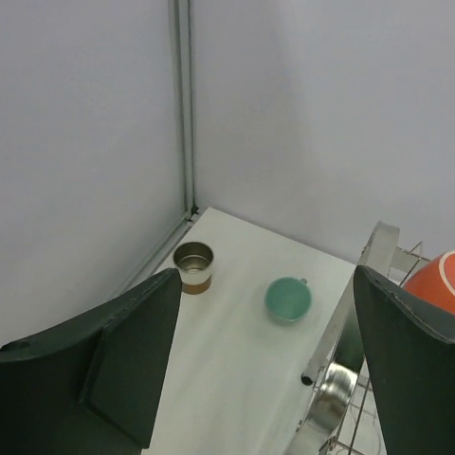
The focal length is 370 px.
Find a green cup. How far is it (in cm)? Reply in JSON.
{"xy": [288, 299], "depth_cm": 72.3}
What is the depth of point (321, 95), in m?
0.620
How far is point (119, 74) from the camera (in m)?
0.548
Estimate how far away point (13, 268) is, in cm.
50.2
